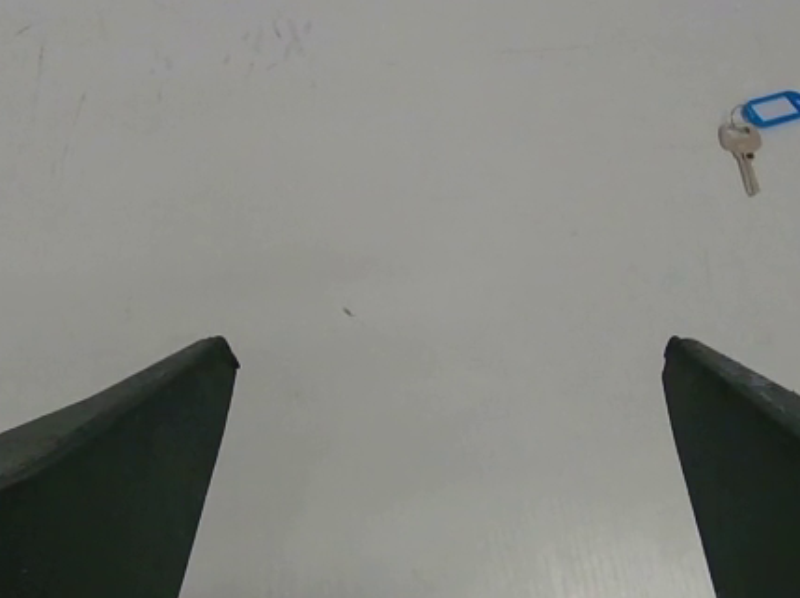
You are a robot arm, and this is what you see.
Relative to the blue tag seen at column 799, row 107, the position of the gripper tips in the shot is lower.
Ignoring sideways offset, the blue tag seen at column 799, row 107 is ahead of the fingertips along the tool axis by 30 centimetres.
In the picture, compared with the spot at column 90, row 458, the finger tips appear higher.
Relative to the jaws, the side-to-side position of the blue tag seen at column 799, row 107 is 22 centimetres to the right.
